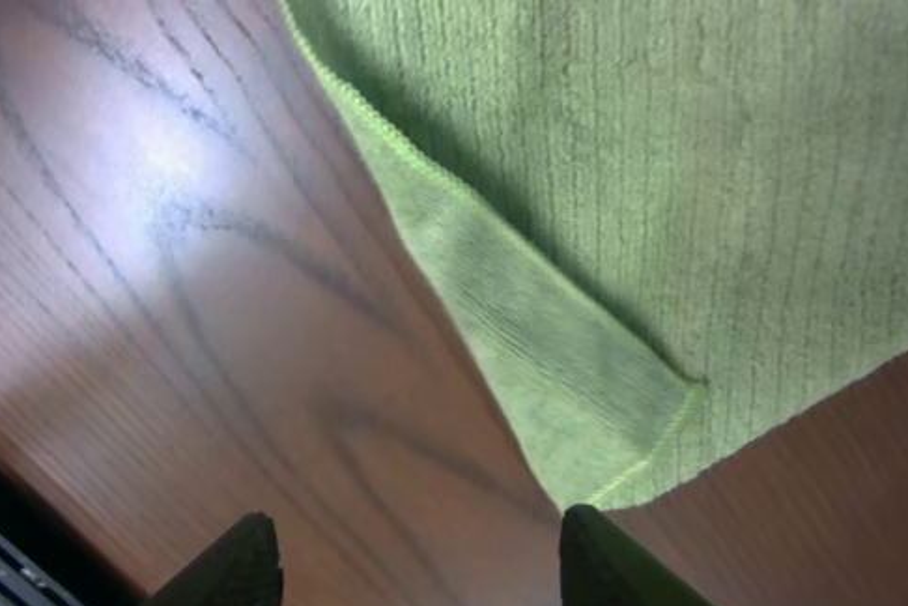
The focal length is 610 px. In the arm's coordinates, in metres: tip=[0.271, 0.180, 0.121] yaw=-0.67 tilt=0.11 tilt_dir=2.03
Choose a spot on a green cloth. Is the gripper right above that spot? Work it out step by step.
Green cloth: at (694, 178)
Where the gripper would land: (442, 307)
Error right in the picture ≈ 0.078 m
Error up in the picture ≈ 0.041 m
Picture right, in the arm's axes = (cos(yaw), sin(yaw)) = (cos(-0.67), sin(-0.67)) = (0.784, -0.621)
Picture up, in the arm's axes = (-sin(yaw), cos(yaw)) = (0.621, 0.784)
Move = error right · picture right + error up · picture up = 0.078 · (0.784, -0.621) + 0.041 · (0.621, 0.784) = (0.087, -0.016) m
Goal = tip + move = (0.271, 0.180) + (0.087, -0.016) = (0.358, 0.164) m
Length of the move = √(0.087² + (-0.016)²) = 0.088 m
Lined up (within 0.02 m)? 0.088 ≥ 0.02, so no
